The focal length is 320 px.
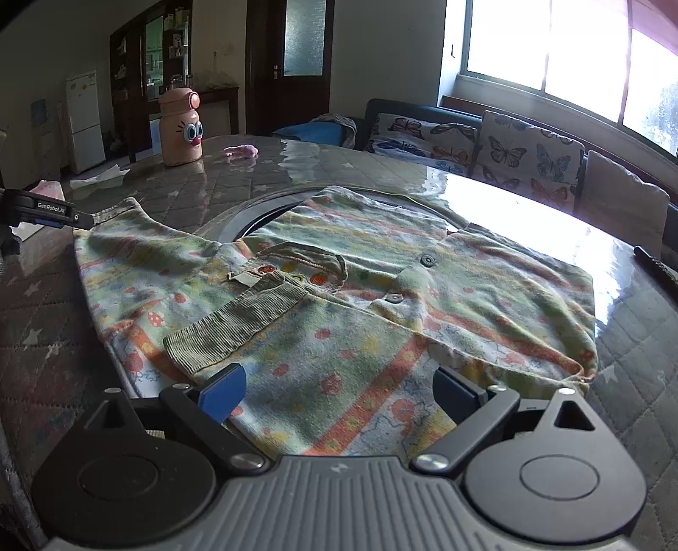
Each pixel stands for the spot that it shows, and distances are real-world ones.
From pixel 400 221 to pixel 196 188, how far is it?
29.2 centimetres

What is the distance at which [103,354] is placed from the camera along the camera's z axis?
169 mm

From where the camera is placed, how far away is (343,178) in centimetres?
44.6

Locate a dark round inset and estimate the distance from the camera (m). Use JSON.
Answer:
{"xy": [250, 216], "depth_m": 0.341}

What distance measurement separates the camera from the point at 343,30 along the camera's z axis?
159.7 cm

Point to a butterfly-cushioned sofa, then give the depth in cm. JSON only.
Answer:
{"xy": [508, 152], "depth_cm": 136.4}

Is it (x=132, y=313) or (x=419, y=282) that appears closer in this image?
(x=132, y=313)

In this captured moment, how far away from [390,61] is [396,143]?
26.33 inches

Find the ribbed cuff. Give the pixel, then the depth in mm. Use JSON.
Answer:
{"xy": [237, 330], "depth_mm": 184}

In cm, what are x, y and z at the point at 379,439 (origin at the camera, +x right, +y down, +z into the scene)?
(1.9, 6.8, 13.5)

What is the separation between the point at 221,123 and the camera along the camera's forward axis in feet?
8.239

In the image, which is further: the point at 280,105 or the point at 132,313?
the point at 280,105

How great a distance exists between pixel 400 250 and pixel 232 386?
220mm

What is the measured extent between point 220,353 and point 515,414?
0.152 m

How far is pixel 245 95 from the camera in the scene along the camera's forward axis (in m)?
2.272

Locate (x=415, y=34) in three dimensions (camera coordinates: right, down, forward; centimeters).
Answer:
(47.1, -161.8, 143.1)

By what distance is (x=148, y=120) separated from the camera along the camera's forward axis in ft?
10.381

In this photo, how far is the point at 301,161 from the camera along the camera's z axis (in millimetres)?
517

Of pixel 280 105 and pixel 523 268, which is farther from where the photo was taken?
pixel 280 105

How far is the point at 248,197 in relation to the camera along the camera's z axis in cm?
37.9

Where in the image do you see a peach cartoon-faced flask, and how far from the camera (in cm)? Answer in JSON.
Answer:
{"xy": [180, 127], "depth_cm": 46.5}
